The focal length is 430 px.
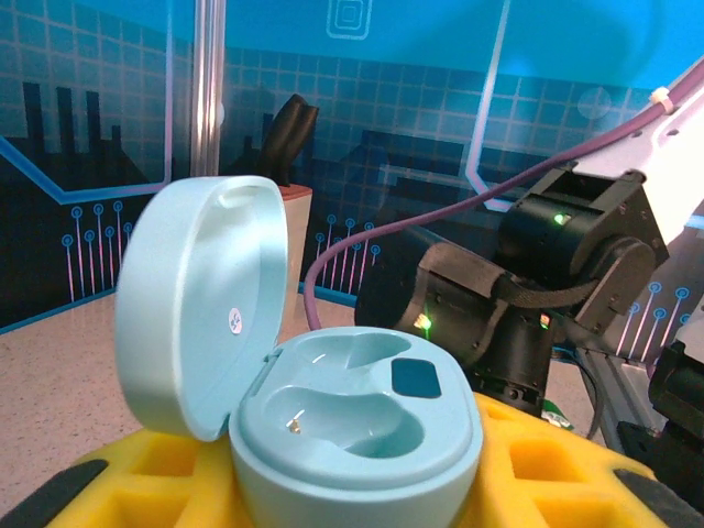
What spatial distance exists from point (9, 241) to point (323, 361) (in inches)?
24.72

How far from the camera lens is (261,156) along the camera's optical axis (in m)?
0.56

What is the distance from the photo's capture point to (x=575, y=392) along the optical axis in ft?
1.86

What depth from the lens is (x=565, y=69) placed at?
0.62 metres

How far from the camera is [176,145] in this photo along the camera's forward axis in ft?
2.56

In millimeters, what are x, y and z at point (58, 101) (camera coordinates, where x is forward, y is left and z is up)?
(561, 388, 214)

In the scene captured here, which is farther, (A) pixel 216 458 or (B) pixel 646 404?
(B) pixel 646 404

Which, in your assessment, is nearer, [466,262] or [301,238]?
[466,262]

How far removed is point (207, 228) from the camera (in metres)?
0.07

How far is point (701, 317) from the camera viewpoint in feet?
1.20

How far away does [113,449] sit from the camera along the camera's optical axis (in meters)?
0.07

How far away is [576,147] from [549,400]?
0.33 m

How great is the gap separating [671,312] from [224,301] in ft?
2.53

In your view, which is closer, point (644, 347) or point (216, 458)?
point (216, 458)

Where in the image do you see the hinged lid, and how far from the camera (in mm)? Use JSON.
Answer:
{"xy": [198, 296], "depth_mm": 69}

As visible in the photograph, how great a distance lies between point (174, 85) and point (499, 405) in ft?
2.68

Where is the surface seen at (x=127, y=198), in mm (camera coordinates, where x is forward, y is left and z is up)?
(701, 370, 107)

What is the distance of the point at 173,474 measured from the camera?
67 mm
